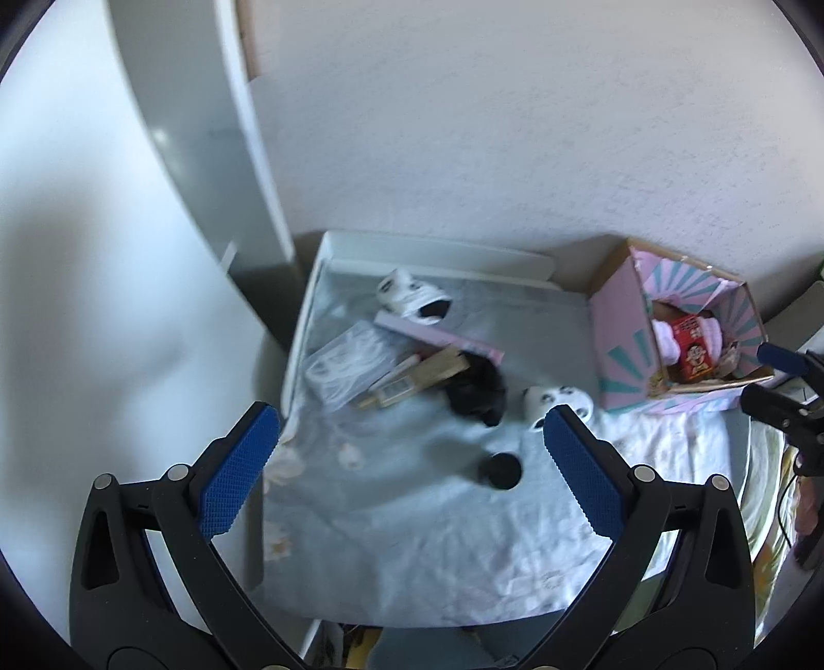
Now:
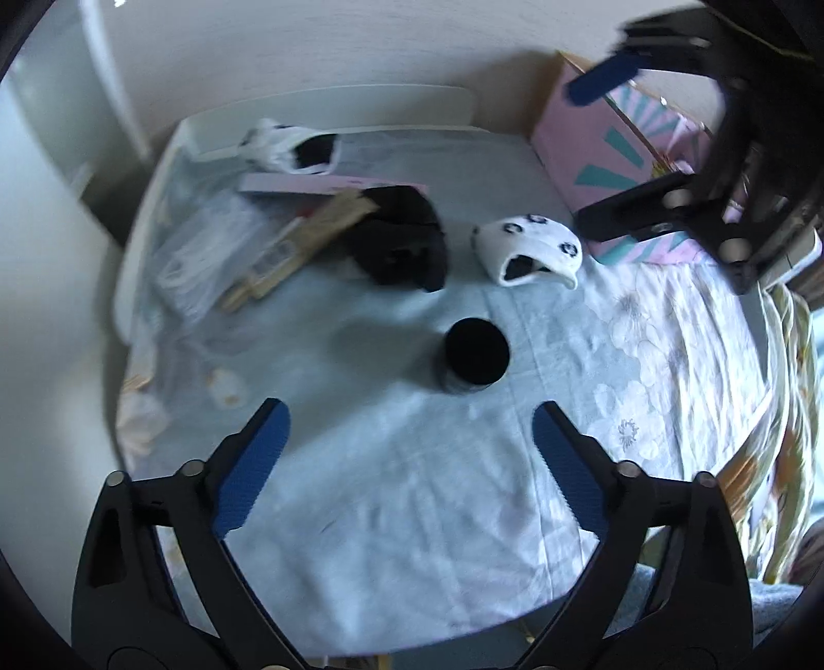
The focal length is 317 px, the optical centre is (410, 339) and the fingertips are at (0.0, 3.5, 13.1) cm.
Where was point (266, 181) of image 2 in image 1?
[395, 321]
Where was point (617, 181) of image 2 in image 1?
[632, 368]
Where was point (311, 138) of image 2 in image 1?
[433, 302]
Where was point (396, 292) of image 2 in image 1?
[468, 421]
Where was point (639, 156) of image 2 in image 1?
[650, 359]
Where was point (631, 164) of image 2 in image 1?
[644, 362]
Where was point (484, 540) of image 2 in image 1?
[479, 571]
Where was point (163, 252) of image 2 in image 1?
[313, 356]
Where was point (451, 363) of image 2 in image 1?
[488, 473]
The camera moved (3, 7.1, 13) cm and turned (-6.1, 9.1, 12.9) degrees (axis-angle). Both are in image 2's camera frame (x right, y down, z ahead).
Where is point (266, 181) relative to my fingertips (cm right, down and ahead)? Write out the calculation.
Same point in image 1: (395, 321)
Lens distortion: too large to triangulate
Estimated depth ≈ 19.7 cm
Right of the camera ≈ -10.7 cm
Down from the camera ≈ -11.8 cm
Offset = (right, down, depth) - fingertips = (-10.7, -11.8, 19.7) - (0.0, 3.5, 13.1) = (-10.7, -15.3, 6.6) cm
Is that point where the fingertips would close? no
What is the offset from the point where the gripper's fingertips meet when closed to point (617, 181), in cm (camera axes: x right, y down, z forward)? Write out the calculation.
Same point in image 1: (632, 368)
Lens distortion: too large to triangulate
Estimated depth ≈ 18.1 cm
Right of the camera ≈ 15.8 cm
Down from the camera ≈ -12.1 cm
Offset = (right, down, depth) - fingertips = (15.8, -12.1, 18.1) - (0.0, 3.5, 13.1) = (15.8, -15.6, 5.0) cm
Is that point where the fingertips would close? no
